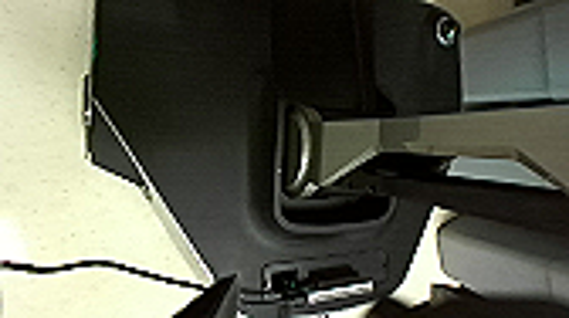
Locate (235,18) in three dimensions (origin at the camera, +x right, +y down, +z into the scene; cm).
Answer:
(-6.9, -19.9, 43.4)

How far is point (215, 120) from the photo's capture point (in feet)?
1.358

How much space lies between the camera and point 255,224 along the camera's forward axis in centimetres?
41.7

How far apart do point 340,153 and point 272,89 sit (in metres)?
0.151

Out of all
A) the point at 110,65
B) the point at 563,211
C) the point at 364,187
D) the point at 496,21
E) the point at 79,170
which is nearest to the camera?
the point at 563,211

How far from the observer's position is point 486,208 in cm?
21.0

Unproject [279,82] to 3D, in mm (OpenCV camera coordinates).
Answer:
(-8, -123, 492)

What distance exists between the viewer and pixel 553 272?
775mm

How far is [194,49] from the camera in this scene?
1.360 feet

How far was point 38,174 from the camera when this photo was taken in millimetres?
612

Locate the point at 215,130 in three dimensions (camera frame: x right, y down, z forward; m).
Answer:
(-0.093, -0.039, 0.412)

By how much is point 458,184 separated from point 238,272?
0.295m

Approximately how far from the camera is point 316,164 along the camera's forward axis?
0.363 m

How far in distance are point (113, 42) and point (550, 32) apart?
84.6cm

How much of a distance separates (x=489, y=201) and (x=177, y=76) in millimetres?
368

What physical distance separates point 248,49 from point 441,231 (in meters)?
0.981

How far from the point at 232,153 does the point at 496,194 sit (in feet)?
0.988

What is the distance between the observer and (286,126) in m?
0.406

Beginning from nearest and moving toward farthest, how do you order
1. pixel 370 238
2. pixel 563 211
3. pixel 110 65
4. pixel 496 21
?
pixel 563 211
pixel 110 65
pixel 370 238
pixel 496 21

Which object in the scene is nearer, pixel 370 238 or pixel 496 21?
pixel 370 238

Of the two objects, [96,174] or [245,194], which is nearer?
[245,194]

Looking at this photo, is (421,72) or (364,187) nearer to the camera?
(364,187)

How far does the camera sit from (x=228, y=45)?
429 mm
